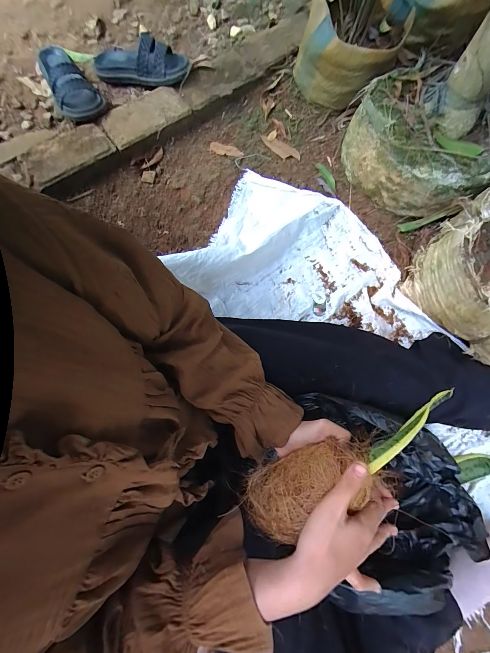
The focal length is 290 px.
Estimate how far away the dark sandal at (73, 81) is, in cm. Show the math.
Edges: (39, 51), (95, 119)
True span ~ 21.1 cm
Apparent span = sqrt((95 - 39)**2 + (119 - 51)**2) = 88 px
Depth = focal length * true span / apparent span = 290 * 21.1 / 88 = 69.5 cm
